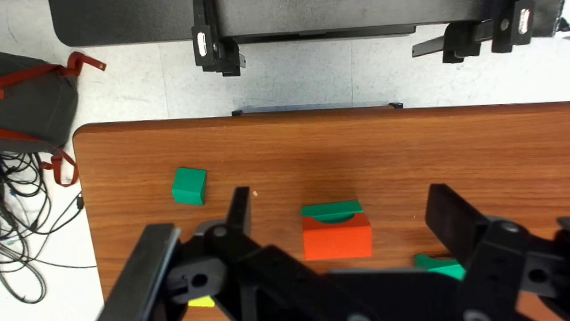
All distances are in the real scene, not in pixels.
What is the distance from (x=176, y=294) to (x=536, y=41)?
129.1 cm

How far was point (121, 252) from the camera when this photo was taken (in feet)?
1.234

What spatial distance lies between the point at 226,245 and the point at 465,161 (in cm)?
30.6

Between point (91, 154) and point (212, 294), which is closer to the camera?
point (212, 294)

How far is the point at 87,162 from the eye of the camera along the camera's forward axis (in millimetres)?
351

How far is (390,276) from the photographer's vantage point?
0.094 m

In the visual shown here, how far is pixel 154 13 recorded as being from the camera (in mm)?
331

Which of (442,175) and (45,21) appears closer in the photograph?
(442,175)

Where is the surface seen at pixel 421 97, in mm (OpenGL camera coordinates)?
(450, 210, -1079)

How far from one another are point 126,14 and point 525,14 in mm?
363

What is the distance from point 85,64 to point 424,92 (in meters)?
1.147

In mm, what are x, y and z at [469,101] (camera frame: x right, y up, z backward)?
(605, 195, -1070)

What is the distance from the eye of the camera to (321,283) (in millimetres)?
80

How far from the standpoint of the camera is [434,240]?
1.167 feet

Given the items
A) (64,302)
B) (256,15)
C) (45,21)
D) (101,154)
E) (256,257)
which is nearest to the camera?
(256,257)

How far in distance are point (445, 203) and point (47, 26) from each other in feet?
4.387

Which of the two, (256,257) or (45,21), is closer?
(256,257)

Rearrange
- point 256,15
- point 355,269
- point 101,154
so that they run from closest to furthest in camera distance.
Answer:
point 256,15
point 101,154
point 355,269

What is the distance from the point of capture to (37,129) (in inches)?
42.39

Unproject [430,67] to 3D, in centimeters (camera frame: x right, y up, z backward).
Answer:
(47.3, 30.3, -106.1)

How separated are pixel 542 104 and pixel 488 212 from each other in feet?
0.396

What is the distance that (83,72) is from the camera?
113.0 centimetres

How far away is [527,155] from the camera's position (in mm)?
329
